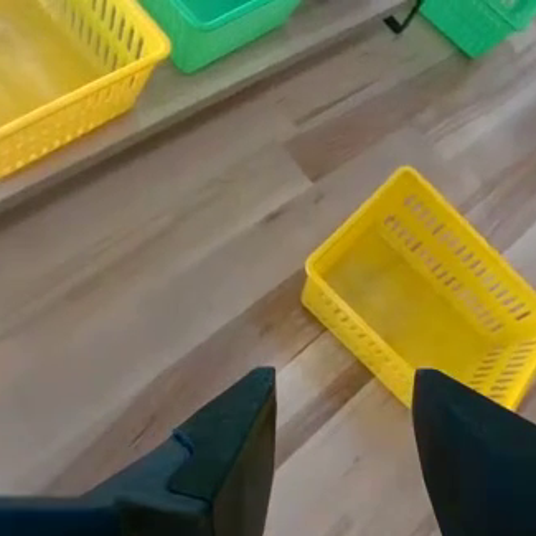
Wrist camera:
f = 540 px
How far left/right must the TCP travel to sit in line with the yellow basket located at x=421, y=297? (in m) Reply in plain English.
That's 0.075m to the right.
how far do the fingers have to go forward to get to the yellow basket located at x=421, y=297
(in m) Reply in plain English.
Still 0.279m.
